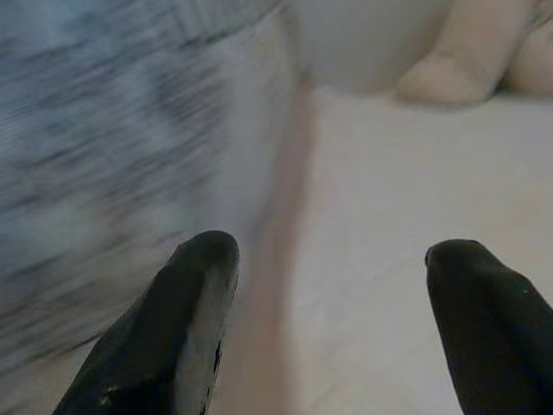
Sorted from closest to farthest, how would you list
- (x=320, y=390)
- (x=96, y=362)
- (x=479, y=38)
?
(x=96, y=362)
(x=320, y=390)
(x=479, y=38)

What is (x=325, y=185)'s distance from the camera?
645 mm

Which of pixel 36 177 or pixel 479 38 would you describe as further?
pixel 479 38

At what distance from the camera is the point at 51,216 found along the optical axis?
0.149 metres

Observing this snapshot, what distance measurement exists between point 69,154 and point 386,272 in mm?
362

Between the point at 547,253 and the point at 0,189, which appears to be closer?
the point at 0,189

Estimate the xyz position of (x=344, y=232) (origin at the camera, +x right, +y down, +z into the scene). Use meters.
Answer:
(0.087, 0.033, 0.522)

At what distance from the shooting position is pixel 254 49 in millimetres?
546

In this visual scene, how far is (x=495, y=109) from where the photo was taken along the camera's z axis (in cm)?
89.5

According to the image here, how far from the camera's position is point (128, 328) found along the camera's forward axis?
2.59 inches

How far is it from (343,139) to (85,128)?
2.214 feet

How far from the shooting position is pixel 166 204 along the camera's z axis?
0.229m

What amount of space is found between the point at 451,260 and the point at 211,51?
322 mm

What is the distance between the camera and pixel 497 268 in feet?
0.260

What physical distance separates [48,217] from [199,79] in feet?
0.647

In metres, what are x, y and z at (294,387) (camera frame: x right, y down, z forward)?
(0.015, 0.146, 0.329)

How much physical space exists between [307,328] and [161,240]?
21.1cm

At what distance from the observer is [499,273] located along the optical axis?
0.250 ft

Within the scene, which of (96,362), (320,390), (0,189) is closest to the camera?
(96,362)

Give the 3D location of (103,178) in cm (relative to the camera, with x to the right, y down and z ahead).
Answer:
(-7.4, -1.2, 18.1)

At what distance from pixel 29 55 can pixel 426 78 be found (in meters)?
0.933

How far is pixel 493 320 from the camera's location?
0.219ft

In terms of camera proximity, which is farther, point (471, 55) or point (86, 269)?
point (471, 55)
